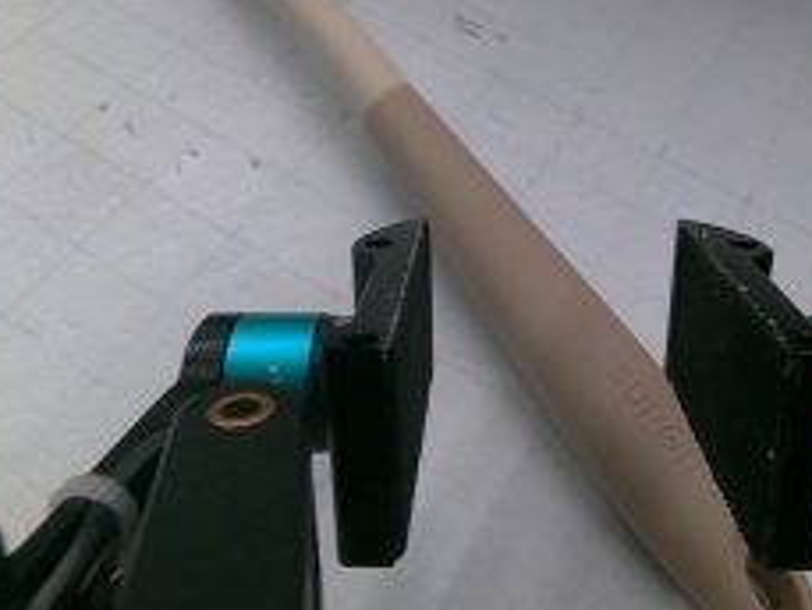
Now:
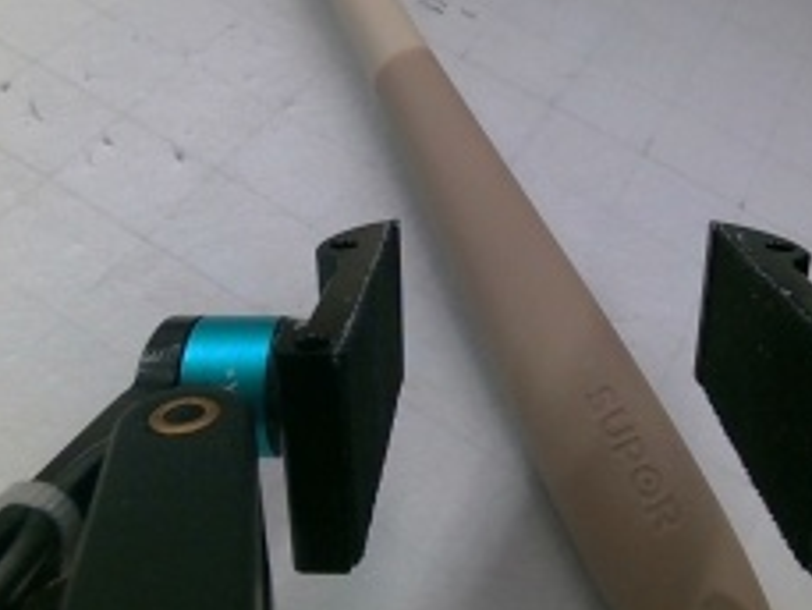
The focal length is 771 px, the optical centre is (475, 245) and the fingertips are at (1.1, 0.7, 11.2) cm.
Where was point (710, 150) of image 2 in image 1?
[719, 152]
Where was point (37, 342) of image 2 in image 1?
[147, 323]
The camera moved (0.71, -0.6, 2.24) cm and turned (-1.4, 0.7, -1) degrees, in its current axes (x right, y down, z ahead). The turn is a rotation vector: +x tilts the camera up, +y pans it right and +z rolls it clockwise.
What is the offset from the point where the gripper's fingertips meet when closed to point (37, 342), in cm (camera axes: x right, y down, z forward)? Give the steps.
In image 1: (147, 323)
Lens distortion: small
With the camera's turn undone = (147, 323) rotated by (1.4, -0.7, 1) degrees = (135, 299)
Parallax in x = 135 - 37 = 98 px
Pixels from centre = 135 - 475 = -340 px
Depth = (focal length * move right - pixels from centre * move ahead) / parallax = (771 * 0.71 - (-340) * 2.24) / 98 = (547.41 - (-761.6)) / 98 = 1309.01 / 98 = 13.4 cm
Right of the camera = (x - centre x) * depth / focal length = (37 - 475) * 13.4 / 771 = -7.6 cm
Down from the camera = (y - centre y) * depth / focal length = (342 - 245) * 13.4 / 771 = 1.7 cm
Offset = (right, down, depth) - fingertips = (-7.6, 1.7, 13.4) - (1.1, 0.7, 11.2) = (-8.7, 1.0, 2.2) cm
If I closed now, would that point be between the fingertips? no
